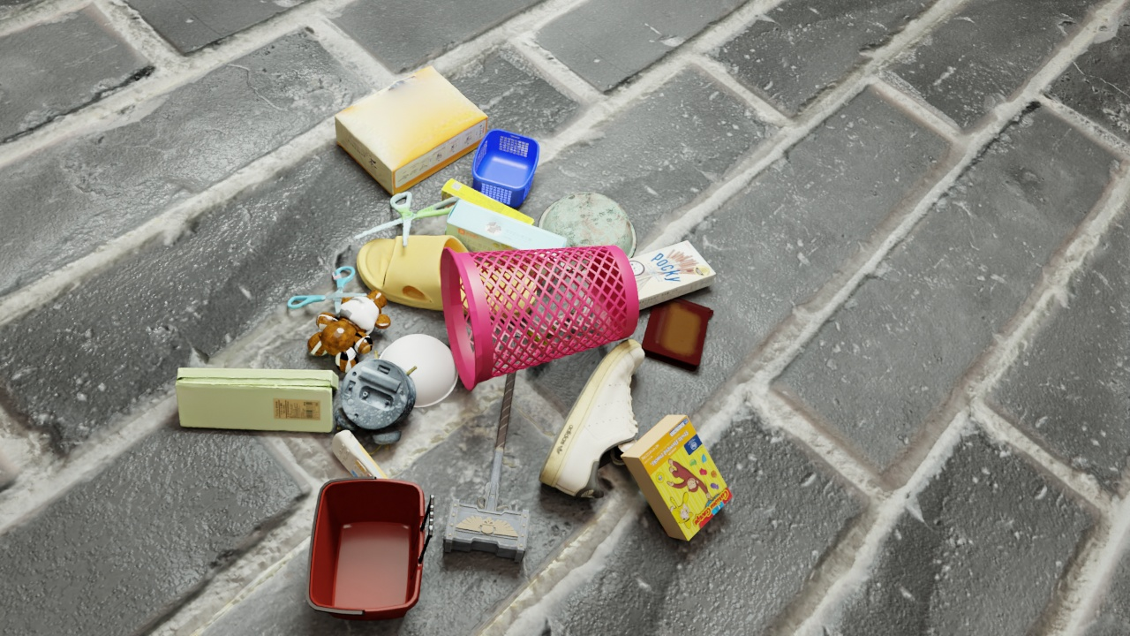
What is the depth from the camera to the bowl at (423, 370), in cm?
108.4
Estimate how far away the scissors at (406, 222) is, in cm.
119.0
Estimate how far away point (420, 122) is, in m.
1.242
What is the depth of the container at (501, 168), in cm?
127.6
